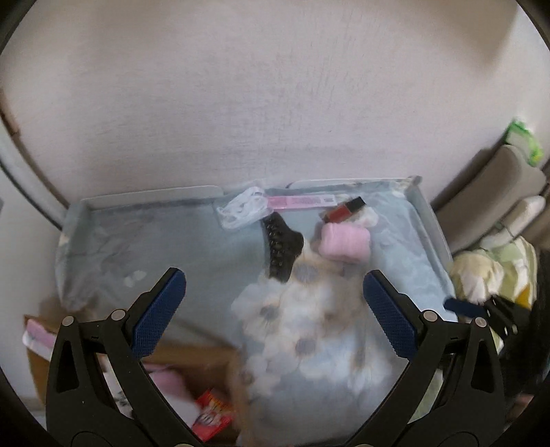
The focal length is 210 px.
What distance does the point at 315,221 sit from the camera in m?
0.34

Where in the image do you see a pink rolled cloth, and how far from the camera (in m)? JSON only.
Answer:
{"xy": [344, 242], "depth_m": 0.297}

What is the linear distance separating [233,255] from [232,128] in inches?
6.96

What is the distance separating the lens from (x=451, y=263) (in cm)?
29.3

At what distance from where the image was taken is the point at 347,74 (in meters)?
0.18

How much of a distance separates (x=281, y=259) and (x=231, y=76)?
0.787ft

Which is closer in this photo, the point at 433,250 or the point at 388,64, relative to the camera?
the point at 388,64

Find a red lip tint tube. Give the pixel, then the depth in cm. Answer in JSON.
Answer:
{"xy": [342, 210], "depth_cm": 33.7}

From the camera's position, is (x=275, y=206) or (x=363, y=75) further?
(x=275, y=206)

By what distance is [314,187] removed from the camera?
0.35 meters

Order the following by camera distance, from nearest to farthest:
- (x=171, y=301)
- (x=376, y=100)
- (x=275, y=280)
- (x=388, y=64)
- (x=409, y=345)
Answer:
(x=409, y=345) < (x=171, y=301) < (x=388, y=64) < (x=376, y=100) < (x=275, y=280)

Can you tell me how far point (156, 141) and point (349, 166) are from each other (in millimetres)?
291

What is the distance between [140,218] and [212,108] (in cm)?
22.8

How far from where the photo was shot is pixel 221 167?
0.958 feet

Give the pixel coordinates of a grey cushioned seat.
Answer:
[498,182]

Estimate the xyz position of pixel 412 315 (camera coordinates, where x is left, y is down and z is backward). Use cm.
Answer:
(-5.5, 3.7, -6.5)

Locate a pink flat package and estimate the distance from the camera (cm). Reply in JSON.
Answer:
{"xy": [301, 200], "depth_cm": 34.5}

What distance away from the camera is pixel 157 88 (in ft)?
0.54

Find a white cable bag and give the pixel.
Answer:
[242,208]

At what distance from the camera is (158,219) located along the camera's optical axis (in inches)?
12.37

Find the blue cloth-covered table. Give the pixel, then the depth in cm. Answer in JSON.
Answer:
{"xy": [179, 248], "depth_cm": 29.8}

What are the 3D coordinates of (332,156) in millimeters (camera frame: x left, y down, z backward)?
(-88, -100, -301)

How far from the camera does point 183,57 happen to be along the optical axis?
5.61 inches
